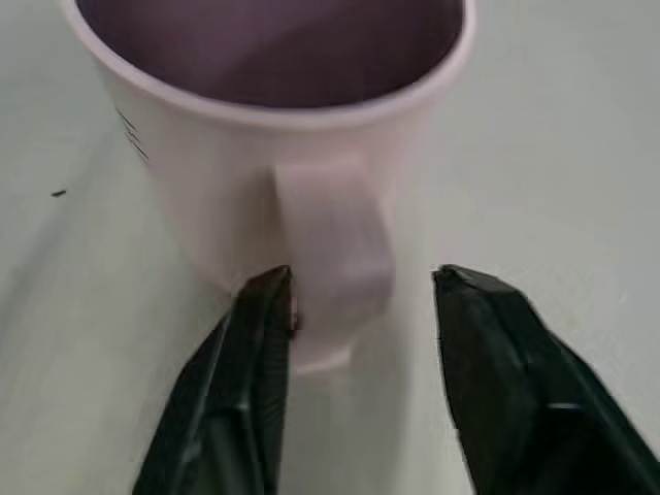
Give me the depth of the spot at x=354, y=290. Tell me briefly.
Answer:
From where the picture was taken, the spot at x=354, y=290 is about 3.0 in away.
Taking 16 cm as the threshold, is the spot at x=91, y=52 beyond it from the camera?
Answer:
No.
